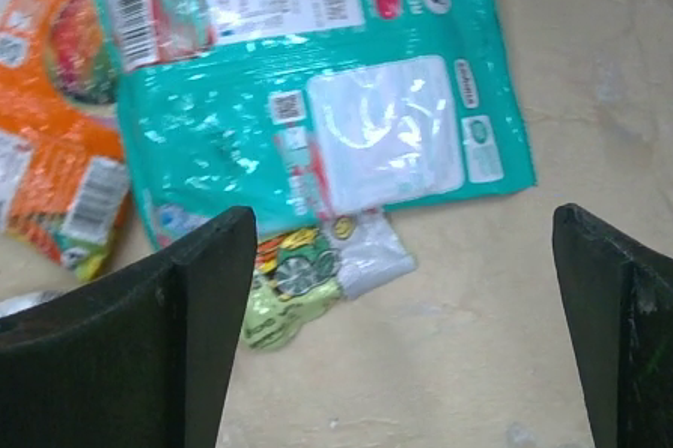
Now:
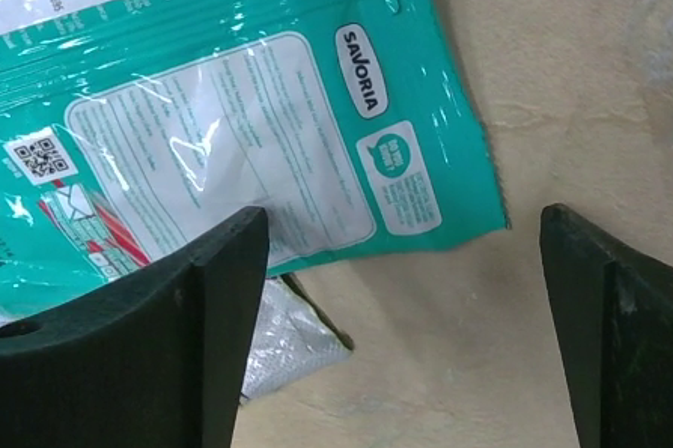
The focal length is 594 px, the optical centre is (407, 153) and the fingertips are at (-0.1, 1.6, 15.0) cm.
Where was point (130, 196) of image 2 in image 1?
[330, 137]
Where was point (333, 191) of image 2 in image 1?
[444, 150]
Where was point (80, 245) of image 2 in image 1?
[288, 169]
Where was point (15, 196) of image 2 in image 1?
[262, 129]
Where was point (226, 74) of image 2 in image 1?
[400, 73]
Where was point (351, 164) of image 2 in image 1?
[457, 134]
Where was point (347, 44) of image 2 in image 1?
[459, 68]
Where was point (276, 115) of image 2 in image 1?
[423, 99]
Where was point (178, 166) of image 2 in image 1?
[362, 122]
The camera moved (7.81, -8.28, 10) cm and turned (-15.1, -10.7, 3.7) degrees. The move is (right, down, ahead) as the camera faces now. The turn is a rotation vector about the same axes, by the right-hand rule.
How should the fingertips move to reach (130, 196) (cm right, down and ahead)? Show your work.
Match in image 1: (330, 137)
Lens distortion: small
Corrected for the turn = (330, 137) rotated by (15.1, 10.7, -3.7) degrees = (435, -23)
Parallax in x = 435 - 130 = 305 px
Pixels from centre = 435 - 407 = 28 px
Depth = (focal length * move right - pixels from centre * move ahead) / parallax = (594 * 7.81 - 28 * 10) / 305 = (4639.14 - 280) / 305 = 4359.14 / 305 = 14.3 cm
Right of the camera = (x - centre x) * depth / focal length = (130 - 407) * 14.3 / 594 = -6.7 cm
Down from the camera = (y - centre y) * depth / focal length = (196 - 153) * 14.3 / 594 = 1.0 cm
From the fingertips = (right, down, depth) - fingertips = (-6.7, 1.0, 14.3) - (-0.1, 1.6, 15.0) = (-6.6, -0.6, -0.7) cm
Between the fingers? no
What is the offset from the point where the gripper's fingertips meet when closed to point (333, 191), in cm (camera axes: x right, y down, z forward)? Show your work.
Match in image 1: (444, 150)
Lens distortion: small
Corrected for the turn = (444, 150) rotated by (15.1, 10.7, -3.7) degrees = (557, -20)
Parallax in x = 557 - 333 = 224 px
Pixels from centre = 557 - 407 = 150 px
Depth = (focal length * move right - pixels from centre * move ahead) / parallax = (594 * 7.81 - 150 * 10) / 224 = (4639.14 - 1500) / 224 = 3139.14 / 224 = 14.0 cm
Right of the camera = (x - centre x) * depth / focal length = (333 - 407) * 14.0 / 594 = -1.7 cm
Down from the camera = (y - centre y) * depth / focal length = (191 - 153) * 14.0 / 594 = 0.9 cm
From the fingertips = (right, down, depth) - fingertips = (-1.7, 0.9, 14.0) - (-0.1, 1.6, 15.0) = (-1.6, -0.7, -1.0) cm
Between the fingers? maybe
